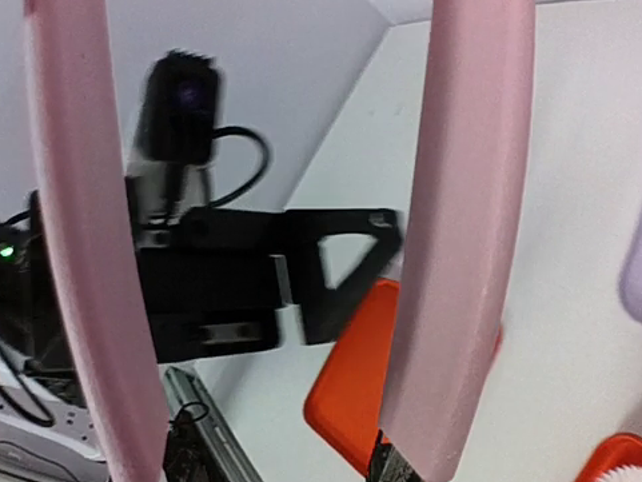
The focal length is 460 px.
[INFO] the surface at <617, 2> observed depth: 408 mm.
[INFO] more remote of the surface at <614, 44> and the surface at <11, 446>: The surface at <11, 446>.
[INFO] the surface at <286, 40> camera range: 722 mm.
[INFO] distance from the surface at <614, 44> to the surface at <617, 2>: 73 mm.
